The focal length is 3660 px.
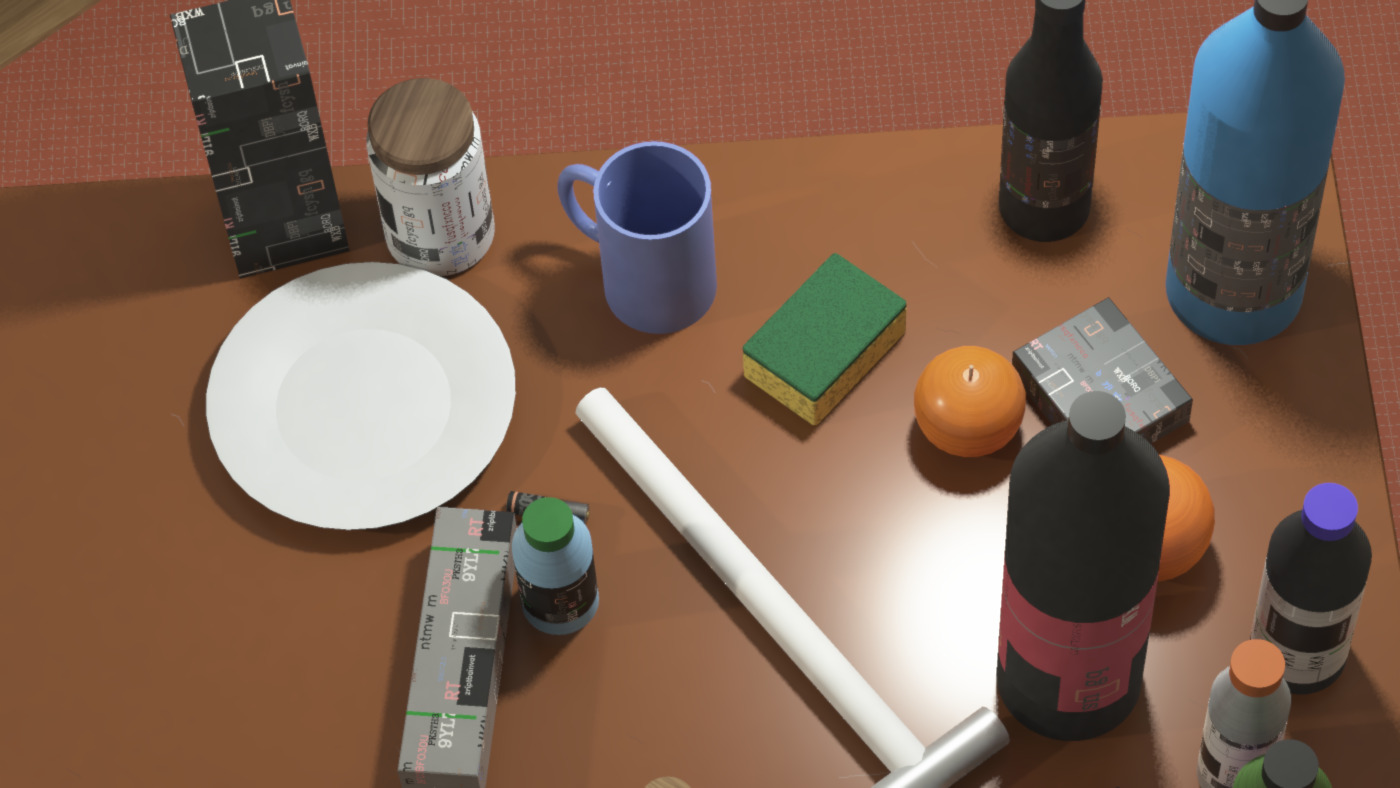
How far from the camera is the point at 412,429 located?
7.564ft

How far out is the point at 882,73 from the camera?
11.757 ft

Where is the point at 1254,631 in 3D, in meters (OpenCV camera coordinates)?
(0.330, 0.142, 2.179)

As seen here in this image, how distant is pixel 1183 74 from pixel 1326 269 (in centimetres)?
124.8

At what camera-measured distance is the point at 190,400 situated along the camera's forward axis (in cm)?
232.8

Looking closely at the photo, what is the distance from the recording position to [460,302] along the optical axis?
2338 millimetres

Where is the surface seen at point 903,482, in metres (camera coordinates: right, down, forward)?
(0.127, 0.055, 2.277)

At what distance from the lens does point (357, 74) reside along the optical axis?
3607 mm

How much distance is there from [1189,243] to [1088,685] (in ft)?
0.998

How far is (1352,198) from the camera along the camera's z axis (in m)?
3.488

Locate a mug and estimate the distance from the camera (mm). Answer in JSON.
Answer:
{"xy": [650, 204], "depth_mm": 2336}

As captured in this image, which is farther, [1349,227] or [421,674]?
[1349,227]

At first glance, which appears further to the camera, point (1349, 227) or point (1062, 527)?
point (1349, 227)

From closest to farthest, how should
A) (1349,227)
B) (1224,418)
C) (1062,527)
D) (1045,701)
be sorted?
(1062,527) < (1045,701) < (1224,418) < (1349,227)

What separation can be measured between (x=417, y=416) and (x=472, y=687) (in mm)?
215

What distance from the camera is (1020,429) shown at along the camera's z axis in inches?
90.29

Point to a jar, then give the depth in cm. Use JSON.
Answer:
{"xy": [430, 176], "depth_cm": 226.9}

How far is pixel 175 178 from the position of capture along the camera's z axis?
2.415m

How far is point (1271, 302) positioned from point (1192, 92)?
0.617ft
